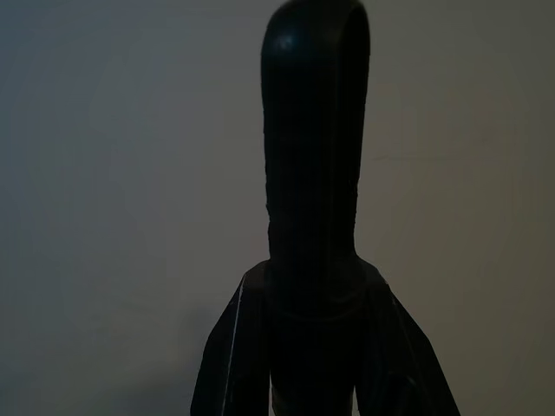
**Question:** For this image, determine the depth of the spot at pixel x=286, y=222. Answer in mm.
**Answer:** Estimated at 61 millimeters.

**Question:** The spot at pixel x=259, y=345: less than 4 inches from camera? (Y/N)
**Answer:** Y

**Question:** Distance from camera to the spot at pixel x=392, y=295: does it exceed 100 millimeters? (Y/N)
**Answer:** N

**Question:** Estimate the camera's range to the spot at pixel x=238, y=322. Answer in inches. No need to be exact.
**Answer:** 3 inches, roughly.

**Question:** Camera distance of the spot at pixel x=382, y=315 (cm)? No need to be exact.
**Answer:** Close to 7 centimeters.

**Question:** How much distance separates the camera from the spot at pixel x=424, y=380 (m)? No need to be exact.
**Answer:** Around 0.06 meters.

